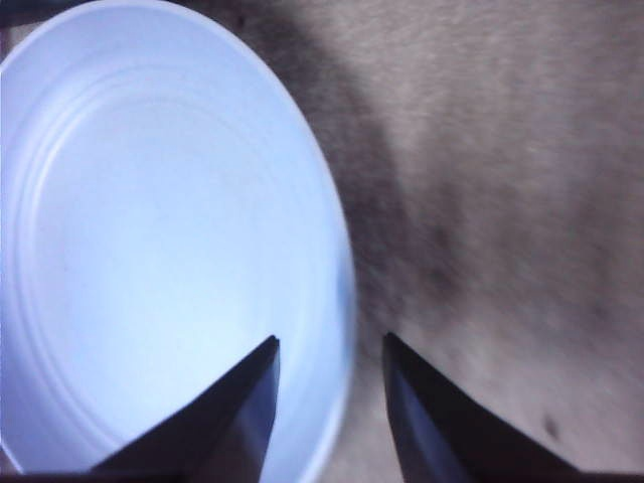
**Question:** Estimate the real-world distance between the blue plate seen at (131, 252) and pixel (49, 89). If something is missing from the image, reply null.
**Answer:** about 7.6 cm

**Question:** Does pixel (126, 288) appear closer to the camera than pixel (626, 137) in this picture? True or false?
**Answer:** false

